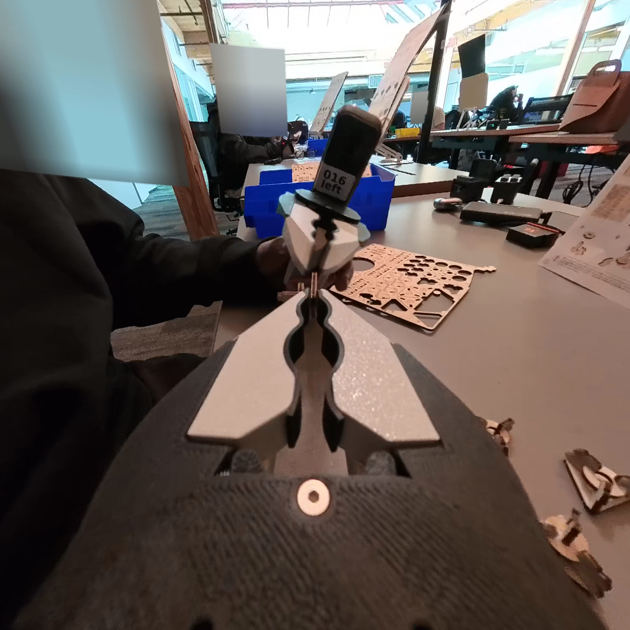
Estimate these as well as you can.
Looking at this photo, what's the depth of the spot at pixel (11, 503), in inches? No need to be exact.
6in

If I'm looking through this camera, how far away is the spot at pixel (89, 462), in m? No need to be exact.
0.20m

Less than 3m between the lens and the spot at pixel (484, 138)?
yes

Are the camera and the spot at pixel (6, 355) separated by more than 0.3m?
no

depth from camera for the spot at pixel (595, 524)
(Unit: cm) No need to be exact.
14cm

